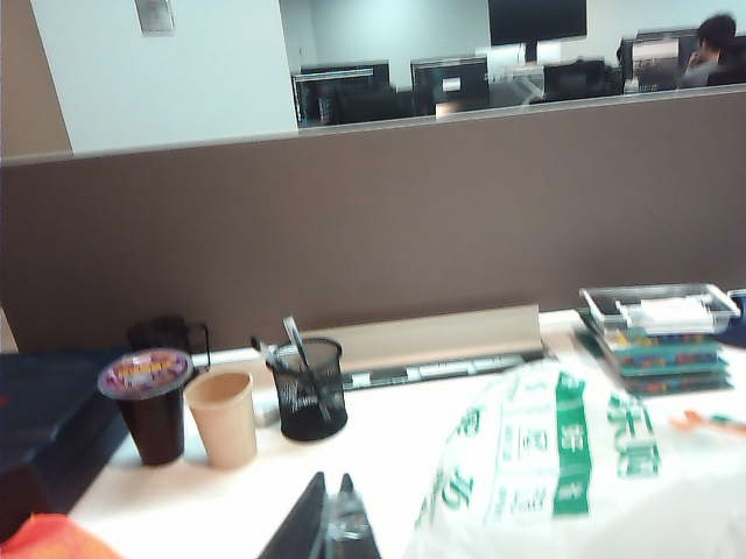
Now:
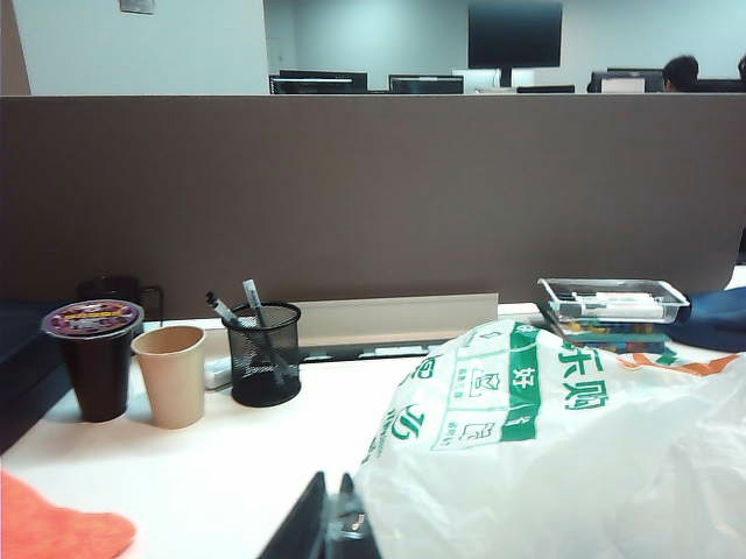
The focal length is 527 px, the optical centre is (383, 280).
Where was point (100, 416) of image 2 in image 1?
[160, 460]
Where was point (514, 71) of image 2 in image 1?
[539, 45]
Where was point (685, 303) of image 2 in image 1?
[736, 311]
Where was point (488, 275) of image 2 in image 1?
[527, 287]
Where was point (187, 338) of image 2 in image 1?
[234, 384]
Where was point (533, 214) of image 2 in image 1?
[569, 224]
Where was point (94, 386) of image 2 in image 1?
[152, 435]
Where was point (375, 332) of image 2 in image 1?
[418, 351]
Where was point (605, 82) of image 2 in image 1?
[636, 48]
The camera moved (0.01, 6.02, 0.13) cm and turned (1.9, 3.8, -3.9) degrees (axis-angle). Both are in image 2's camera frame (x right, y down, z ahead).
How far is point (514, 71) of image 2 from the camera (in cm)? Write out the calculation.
Same point in image 1: (539, 45)
Lens distortion: small
Corrected for the turn = (539, 45) rotated by (-1.9, -3.8, 3.9) degrees = (514, 79)
Shift in y = 79 - 71 = 8 px, too small to triangulate
Depth by eye: about 411.5 cm
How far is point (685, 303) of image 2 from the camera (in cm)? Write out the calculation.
Same point in image 1: (736, 311)
Lens distortion: small
Corrected for the turn = (736, 311) rotated by (-1.9, -3.8, 3.9) degrees = (685, 349)
Shift in y = 349 - 303 = 46 px
Pixels from centre = 349 - 280 = 69 px
Depth = (focal length * move down - pixels from centre * move ahead) / shift = (527 * 6.02 - 69 * 0.13) / 46 = (3172.54 - 8.97) / 46 = 3163.57 / 46 = 68.8 cm
